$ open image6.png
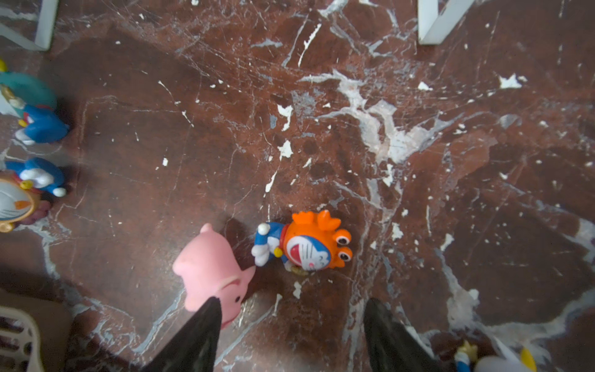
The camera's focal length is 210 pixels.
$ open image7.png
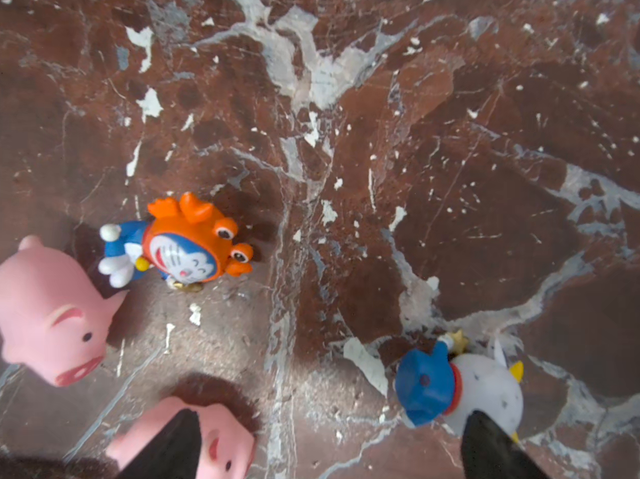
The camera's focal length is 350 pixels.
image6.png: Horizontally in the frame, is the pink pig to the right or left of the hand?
left
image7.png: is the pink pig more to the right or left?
left
